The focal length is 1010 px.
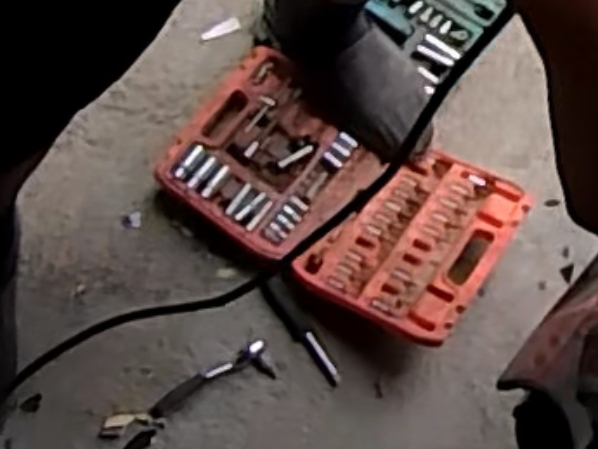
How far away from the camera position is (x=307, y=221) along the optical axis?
3.991 feet

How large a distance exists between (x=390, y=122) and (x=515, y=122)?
0.594 ft

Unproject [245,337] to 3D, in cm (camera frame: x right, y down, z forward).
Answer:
(-6.2, 13.1, 117.4)

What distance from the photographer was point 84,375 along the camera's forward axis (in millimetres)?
1107

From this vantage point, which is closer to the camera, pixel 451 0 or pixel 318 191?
pixel 318 191

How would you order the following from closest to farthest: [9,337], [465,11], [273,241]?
[9,337] < [273,241] < [465,11]

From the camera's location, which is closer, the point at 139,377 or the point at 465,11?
the point at 139,377

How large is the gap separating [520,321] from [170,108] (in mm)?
500

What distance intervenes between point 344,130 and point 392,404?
1.125 feet

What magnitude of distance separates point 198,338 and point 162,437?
121 millimetres

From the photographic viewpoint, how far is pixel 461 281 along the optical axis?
46.48 inches

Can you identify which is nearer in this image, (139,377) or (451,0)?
(139,377)

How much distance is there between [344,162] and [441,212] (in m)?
0.134

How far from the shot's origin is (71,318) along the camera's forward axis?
1.137 meters

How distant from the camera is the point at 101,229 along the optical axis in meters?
1.197

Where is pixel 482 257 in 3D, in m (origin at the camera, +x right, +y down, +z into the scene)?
(0.205, 0.039, 1.199)

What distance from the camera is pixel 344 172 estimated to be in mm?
1274

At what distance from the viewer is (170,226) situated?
1232 mm

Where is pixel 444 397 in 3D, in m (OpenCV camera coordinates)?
(0.165, 0.200, 1.197)

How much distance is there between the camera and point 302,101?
4.255 feet

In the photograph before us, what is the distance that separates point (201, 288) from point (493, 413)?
36.6 cm

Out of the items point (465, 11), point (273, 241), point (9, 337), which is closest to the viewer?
point (9, 337)

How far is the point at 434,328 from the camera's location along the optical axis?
1147mm
